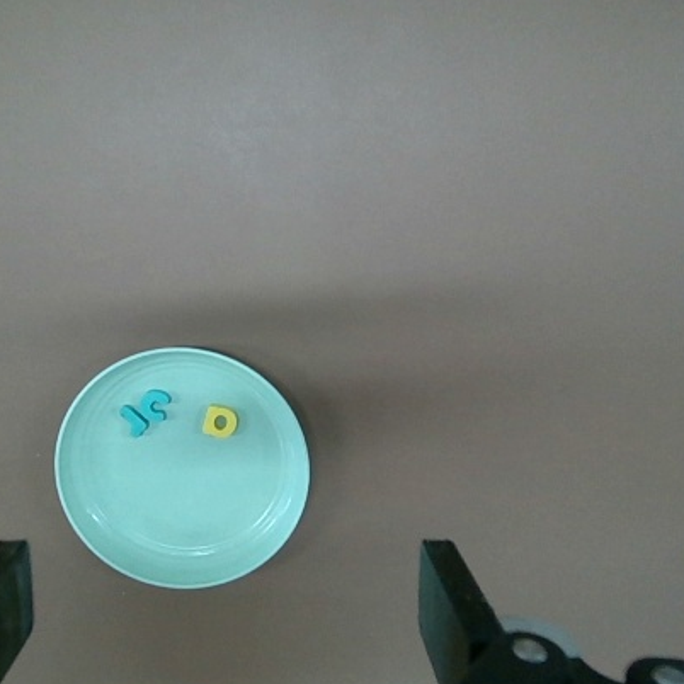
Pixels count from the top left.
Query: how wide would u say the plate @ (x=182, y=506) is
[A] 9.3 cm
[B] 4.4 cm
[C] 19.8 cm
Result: C
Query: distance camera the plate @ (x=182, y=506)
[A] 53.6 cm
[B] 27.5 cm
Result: A
